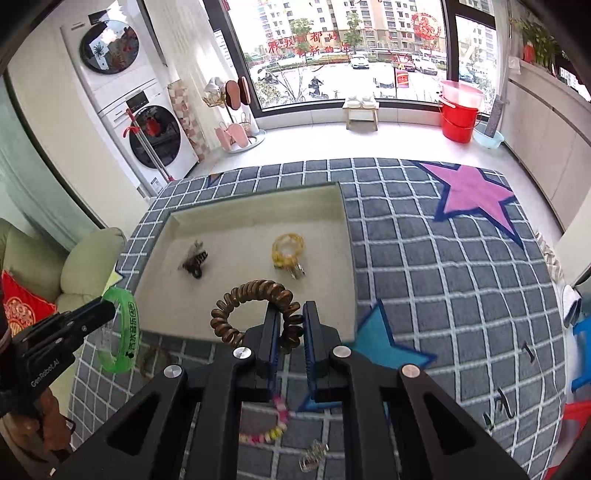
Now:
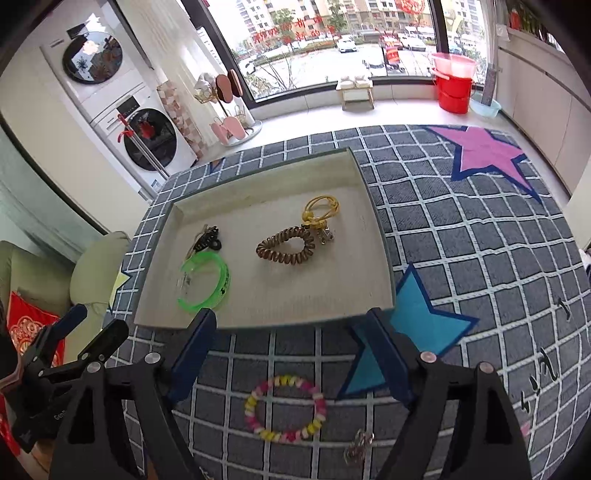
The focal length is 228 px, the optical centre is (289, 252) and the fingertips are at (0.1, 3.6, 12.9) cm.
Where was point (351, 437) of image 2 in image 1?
[307, 446]
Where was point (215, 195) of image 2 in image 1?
[210, 211]
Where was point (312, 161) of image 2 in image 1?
[302, 191]
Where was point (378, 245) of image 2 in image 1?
[350, 279]
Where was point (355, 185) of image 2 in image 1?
[339, 219]
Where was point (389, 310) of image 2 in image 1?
[351, 341]
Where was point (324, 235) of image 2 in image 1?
[297, 271]
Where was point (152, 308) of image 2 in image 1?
[142, 312]
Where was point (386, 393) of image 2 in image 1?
[339, 411]
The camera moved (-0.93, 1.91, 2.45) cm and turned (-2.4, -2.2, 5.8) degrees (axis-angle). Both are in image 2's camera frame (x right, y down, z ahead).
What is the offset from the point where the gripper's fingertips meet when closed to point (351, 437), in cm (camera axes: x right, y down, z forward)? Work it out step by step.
Match in image 1: (307, 446)
Lens distortion: too large to triangulate
Depth by eye ≈ 13.1 cm
Right of the camera ≈ 4.9 cm
Down from the camera ≈ 14.7 cm
Offset = (right, down, depth) - fingertips = (4.9, 14.7, 13.1) - (0.1, 3.6, 12.9) = (4.8, 11.1, 0.2) cm
Between the fingers? no
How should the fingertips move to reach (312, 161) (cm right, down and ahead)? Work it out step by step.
Match in image 1: (302, 191)
Lens distortion: too large to triangulate
Depth by eye ≈ 27.7 cm
Right of the camera ≈ 3.0 cm
Down from the camera ≈ -11.8 cm
Offset = (right, down, depth) - fingertips = (3.0, -11.8, 27.7) - (0.1, 3.6, 12.9) = (2.9, -15.4, 14.8) cm
Between the fingers? no
